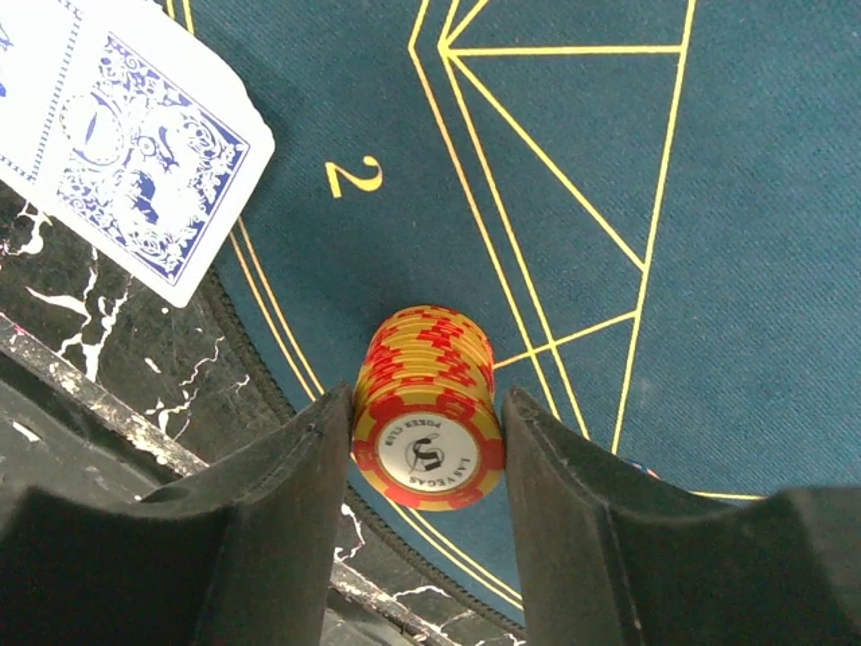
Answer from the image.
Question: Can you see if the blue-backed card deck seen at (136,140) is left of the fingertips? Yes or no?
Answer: yes

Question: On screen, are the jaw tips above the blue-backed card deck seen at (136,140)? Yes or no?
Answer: no

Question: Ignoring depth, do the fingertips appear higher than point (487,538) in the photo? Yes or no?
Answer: yes

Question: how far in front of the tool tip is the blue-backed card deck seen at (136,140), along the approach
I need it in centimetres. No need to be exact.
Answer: about 4 cm

